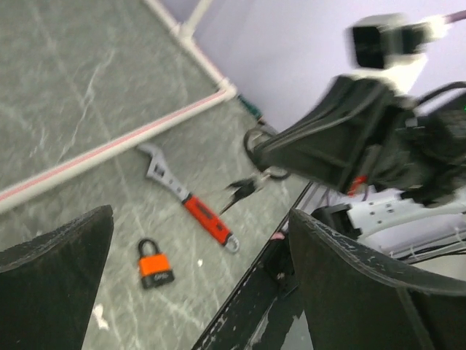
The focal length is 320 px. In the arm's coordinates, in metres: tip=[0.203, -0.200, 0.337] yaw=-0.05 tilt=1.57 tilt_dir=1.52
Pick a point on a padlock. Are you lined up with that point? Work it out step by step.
Padlock: at (156, 275)
Spot straight below the gripper: (60, 338)
Gap right in the image ≈ 0.098 m
Gap up in the image ≈ 0.090 m
Image right, in the arm's axes = (cos(yaw), sin(yaw)) = (cos(-0.05), sin(-0.05)) = (0.999, -0.050)
Image up, in the arm's axes = (-sin(yaw), cos(yaw)) = (0.050, 0.999)
Move = gap right × image right + gap up × image up = 0.098 × (0.999, -0.050) + 0.090 × (0.050, 0.999) = (0.102, 0.085) m
Target = tip + move = (0.203, -0.200) + (0.102, 0.085) = (0.305, -0.115) m
Distance to move = √(0.102² + 0.085²) = 0.133 m
Lined up (within 0.02 m)? 0.133 ≥ 0.02, so no
